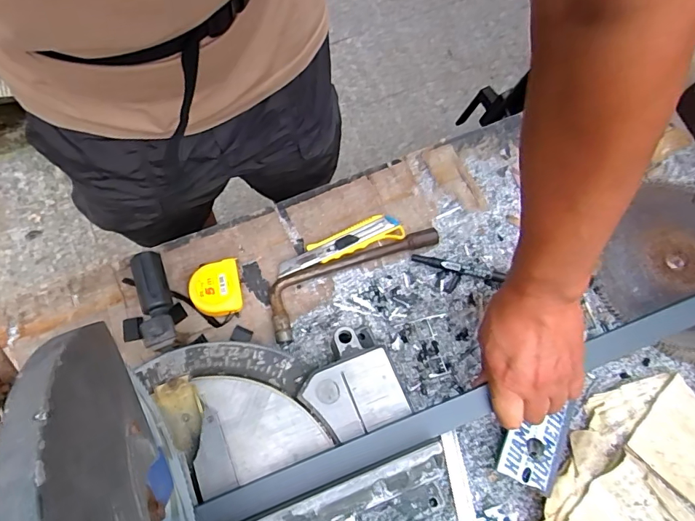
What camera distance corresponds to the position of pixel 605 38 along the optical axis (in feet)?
0.901

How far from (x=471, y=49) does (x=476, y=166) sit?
1.192 metres

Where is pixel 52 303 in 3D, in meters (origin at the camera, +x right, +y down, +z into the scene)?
(-0.400, 0.058, 0.571)

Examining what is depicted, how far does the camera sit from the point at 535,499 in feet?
1.817

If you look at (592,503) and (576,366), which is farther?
(592,503)

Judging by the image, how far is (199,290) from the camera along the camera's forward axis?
1.828 ft

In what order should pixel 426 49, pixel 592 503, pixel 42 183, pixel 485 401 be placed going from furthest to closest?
pixel 426 49 > pixel 42 183 > pixel 592 503 > pixel 485 401

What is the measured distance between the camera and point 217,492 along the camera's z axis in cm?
44.8

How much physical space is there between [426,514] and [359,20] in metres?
1.694

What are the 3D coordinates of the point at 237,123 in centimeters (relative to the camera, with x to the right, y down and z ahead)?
(-15.0, -18.6, 59.6)

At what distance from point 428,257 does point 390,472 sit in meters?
0.303

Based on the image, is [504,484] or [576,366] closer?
[576,366]

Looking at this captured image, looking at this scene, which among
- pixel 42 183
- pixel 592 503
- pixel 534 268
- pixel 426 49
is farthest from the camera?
pixel 426 49

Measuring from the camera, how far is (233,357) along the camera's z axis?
1.688 ft

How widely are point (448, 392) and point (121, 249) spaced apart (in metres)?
1.102

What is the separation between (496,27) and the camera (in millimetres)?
1625

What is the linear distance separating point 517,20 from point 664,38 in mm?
1536

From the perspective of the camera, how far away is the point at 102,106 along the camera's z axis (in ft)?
1.583

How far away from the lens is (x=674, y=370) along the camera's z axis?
63.6cm

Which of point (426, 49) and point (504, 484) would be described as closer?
point (504, 484)

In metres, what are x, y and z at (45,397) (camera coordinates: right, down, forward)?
(-0.153, 0.069, 0.213)

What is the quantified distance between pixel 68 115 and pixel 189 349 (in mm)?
312

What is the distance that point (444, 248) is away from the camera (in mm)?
646
